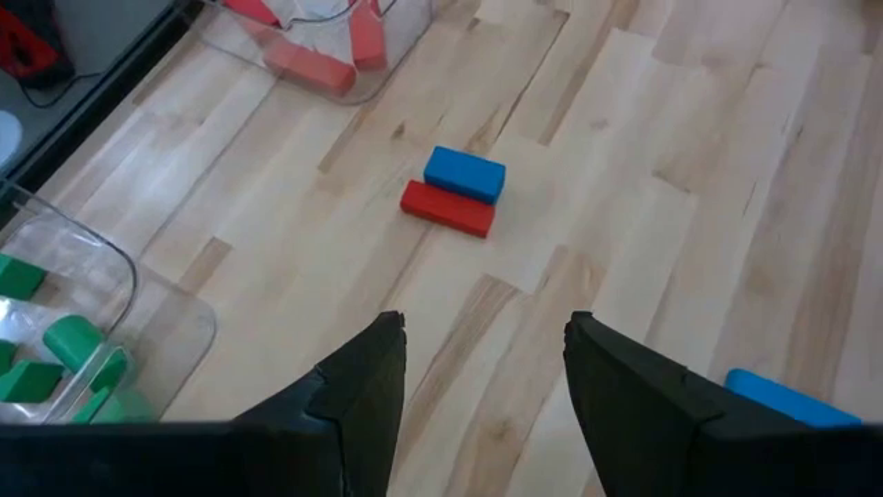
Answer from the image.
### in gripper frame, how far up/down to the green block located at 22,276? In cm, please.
8.7 cm down

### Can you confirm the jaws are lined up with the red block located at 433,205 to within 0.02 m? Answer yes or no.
no

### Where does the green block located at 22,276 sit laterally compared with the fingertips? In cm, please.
35.8 cm to the left

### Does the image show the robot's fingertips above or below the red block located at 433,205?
below

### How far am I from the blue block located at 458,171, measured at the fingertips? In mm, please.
~260 mm

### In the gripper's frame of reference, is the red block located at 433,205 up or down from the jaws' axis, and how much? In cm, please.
3.2 cm down

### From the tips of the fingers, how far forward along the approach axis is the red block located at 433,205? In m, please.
~0.257 m

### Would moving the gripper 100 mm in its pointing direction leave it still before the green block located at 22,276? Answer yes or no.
yes

